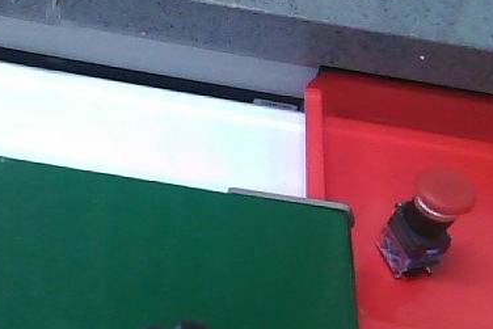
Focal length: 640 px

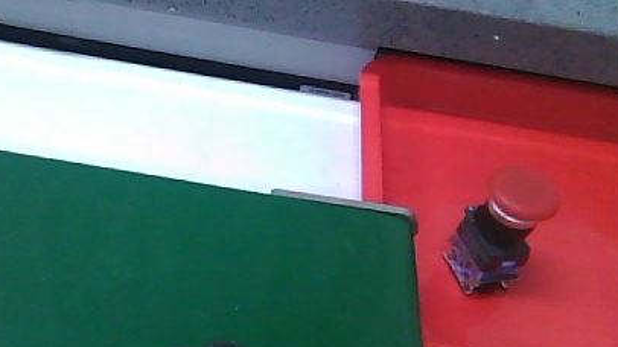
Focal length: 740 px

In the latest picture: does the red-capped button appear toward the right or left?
right
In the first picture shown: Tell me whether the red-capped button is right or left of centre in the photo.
right
